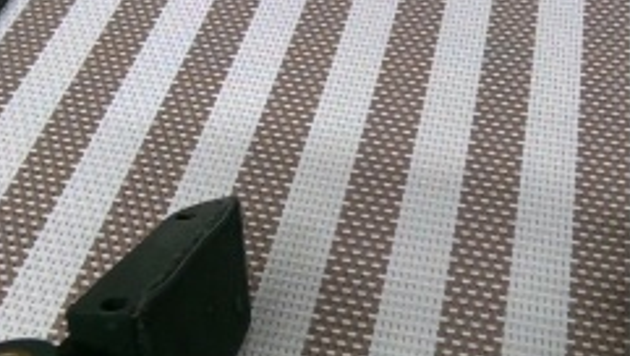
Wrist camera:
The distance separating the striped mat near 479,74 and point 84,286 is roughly 3.6 inches.
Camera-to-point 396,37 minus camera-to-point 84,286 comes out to 1.0 inches.
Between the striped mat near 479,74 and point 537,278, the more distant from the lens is the striped mat near 479,74.
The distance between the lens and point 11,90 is 5.6 inches.
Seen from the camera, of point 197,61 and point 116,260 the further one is point 197,61.
